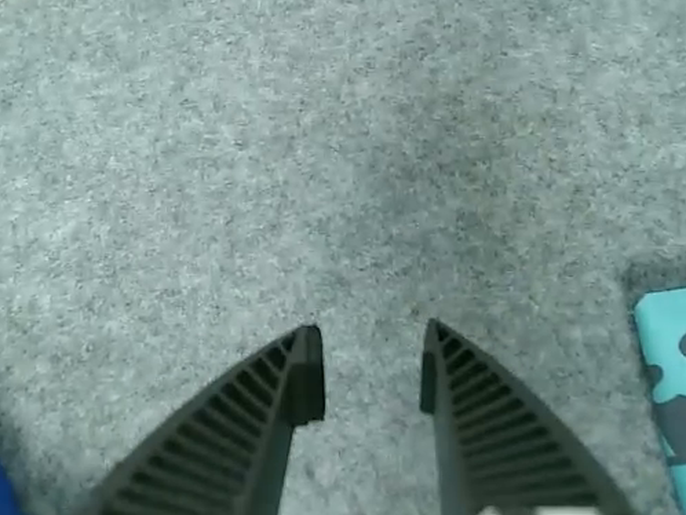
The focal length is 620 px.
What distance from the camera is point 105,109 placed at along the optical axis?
0.892 ft

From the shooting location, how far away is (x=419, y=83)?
262mm

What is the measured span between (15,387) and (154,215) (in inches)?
3.39

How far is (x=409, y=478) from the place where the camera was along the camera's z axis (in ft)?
0.763

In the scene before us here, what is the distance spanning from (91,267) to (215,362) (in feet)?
0.215

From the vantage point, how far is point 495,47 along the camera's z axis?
0.263 m

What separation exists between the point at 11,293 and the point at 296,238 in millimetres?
118

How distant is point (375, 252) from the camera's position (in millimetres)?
250

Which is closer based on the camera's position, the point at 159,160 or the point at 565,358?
the point at 565,358

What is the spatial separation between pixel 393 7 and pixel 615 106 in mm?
103

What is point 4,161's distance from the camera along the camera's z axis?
27.1 cm

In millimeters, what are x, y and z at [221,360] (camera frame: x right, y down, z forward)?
(-48, 40, 247)

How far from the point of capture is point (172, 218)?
0.260m

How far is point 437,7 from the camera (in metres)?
0.268

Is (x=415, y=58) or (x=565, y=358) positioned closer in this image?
(x=565, y=358)

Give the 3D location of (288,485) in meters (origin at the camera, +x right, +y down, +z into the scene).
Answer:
(-0.020, 0.085, 0.236)

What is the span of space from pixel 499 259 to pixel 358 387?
7.5 cm

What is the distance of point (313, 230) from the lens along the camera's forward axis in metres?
0.254

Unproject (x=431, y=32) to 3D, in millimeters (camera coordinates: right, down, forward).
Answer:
(38, -98, 266)

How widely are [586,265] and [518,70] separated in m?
0.087
